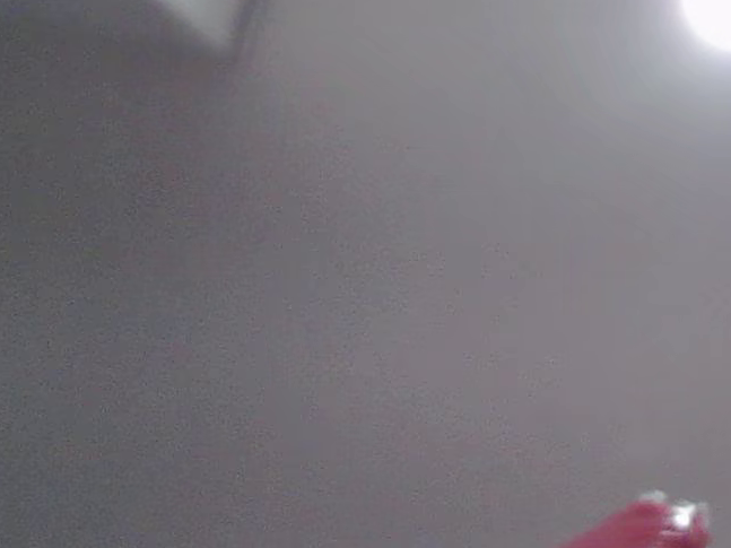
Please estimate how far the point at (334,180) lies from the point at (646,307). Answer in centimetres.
14.7 cm.

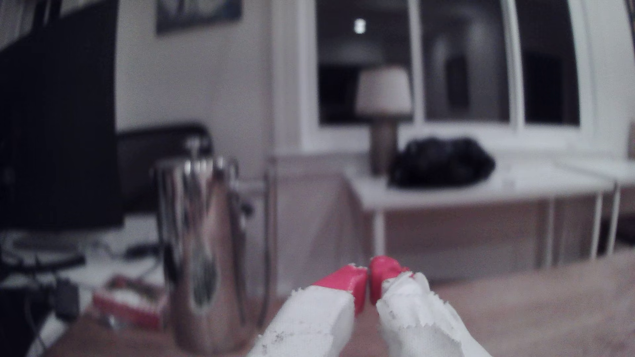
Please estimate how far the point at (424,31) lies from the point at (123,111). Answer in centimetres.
114.9 cm.

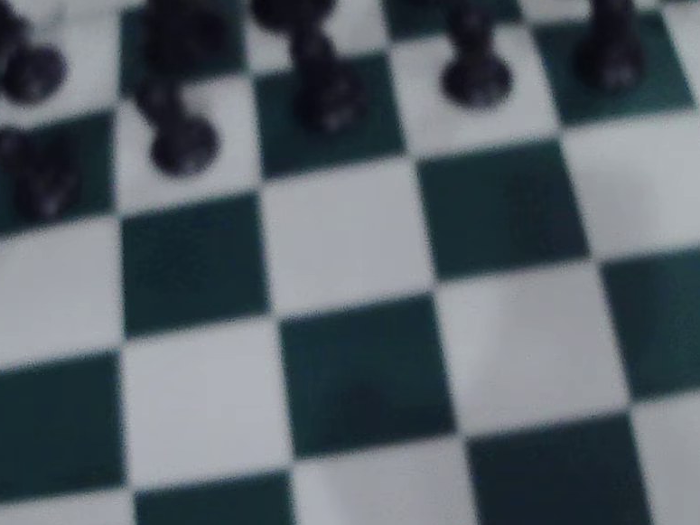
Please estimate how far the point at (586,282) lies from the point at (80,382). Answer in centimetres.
11.4 cm.

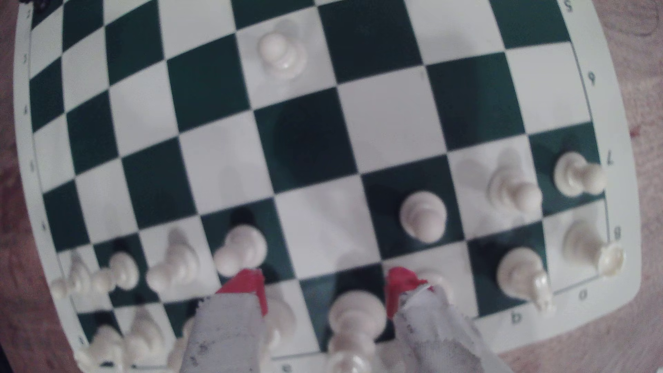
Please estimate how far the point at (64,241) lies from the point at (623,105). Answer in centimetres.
30.8 cm.

